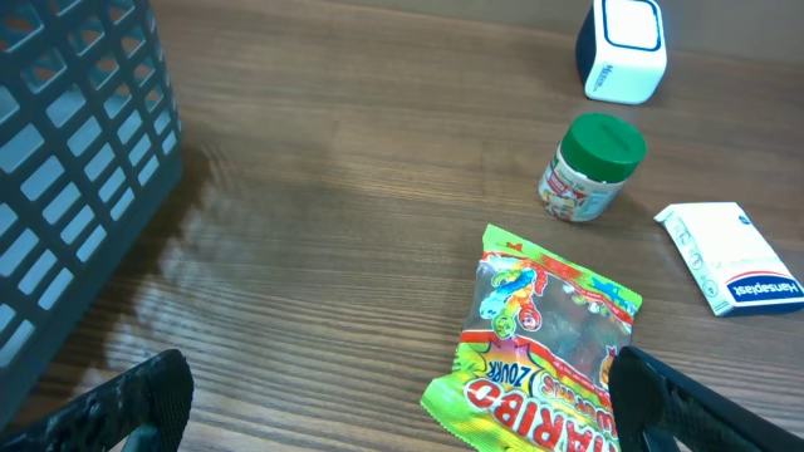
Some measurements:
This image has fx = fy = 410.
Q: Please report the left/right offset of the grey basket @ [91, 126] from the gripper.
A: left 19.6 cm
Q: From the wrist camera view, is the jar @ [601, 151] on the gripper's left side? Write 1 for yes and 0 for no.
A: 0
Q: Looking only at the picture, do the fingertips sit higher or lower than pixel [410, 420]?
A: higher
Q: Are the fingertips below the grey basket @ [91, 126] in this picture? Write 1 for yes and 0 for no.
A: 1
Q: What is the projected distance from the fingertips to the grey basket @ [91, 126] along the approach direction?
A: 18.5 cm
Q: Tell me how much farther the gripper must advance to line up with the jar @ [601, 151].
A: 26.2 cm
